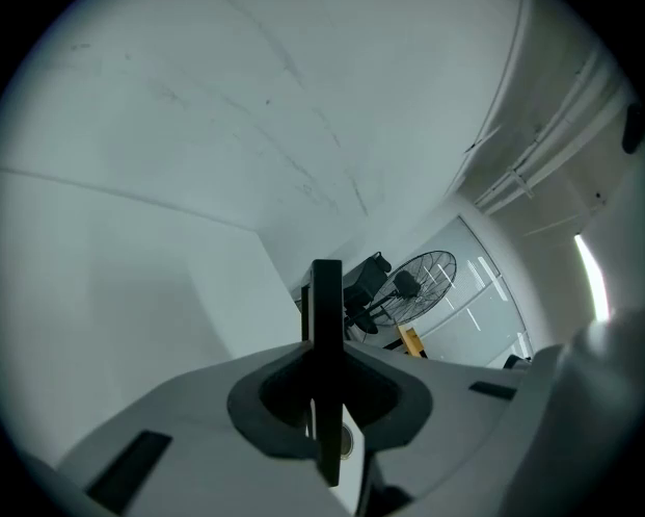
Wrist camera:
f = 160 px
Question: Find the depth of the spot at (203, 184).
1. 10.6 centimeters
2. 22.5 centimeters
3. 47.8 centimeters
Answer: 2

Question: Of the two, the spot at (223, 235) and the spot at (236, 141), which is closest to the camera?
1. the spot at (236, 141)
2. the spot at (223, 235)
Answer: 1

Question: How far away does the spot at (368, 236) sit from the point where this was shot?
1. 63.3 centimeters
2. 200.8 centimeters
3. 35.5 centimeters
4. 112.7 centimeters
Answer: 4

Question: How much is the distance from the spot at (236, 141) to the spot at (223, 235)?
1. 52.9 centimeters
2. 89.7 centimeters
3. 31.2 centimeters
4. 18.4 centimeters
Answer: 4

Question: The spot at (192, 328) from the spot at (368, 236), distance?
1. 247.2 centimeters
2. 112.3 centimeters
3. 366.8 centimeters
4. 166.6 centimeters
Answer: 2

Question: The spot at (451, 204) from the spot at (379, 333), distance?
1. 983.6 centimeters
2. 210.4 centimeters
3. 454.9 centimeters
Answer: 2

